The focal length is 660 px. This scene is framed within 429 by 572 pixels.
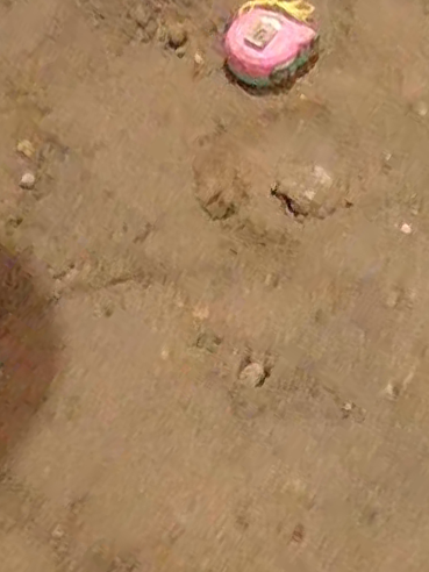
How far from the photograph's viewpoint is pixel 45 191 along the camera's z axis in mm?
581

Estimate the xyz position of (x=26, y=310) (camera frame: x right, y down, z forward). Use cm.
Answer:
(-15.2, 2.1, 53.7)

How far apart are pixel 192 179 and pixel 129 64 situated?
139 millimetres

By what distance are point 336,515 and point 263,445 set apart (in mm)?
72

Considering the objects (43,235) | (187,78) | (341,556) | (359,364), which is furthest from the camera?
(187,78)

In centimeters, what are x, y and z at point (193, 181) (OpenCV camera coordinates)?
(-1.8, -8.8, 58.0)

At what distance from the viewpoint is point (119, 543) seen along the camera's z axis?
1.513 feet

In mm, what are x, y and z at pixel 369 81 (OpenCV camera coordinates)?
(140, -183, 616)

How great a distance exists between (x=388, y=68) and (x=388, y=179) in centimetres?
11.5

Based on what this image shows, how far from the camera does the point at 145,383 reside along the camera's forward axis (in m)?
0.506

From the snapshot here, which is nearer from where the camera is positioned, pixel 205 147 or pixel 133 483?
pixel 133 483

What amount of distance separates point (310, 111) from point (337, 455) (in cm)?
31.1

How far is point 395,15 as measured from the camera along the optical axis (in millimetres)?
647

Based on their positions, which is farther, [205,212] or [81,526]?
[205,212]

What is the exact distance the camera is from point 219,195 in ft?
1.882

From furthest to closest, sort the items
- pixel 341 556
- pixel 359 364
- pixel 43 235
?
pixel 43 235, pixel 359 364, pixel 341 556

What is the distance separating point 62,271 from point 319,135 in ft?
0.835

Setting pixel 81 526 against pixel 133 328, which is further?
pixel 133 328

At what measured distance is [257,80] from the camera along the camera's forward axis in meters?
0.612

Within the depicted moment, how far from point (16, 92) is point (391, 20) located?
35.6cm

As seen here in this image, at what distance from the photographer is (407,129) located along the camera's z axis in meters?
0.595

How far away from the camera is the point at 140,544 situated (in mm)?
461

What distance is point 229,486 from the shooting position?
47.2 cm
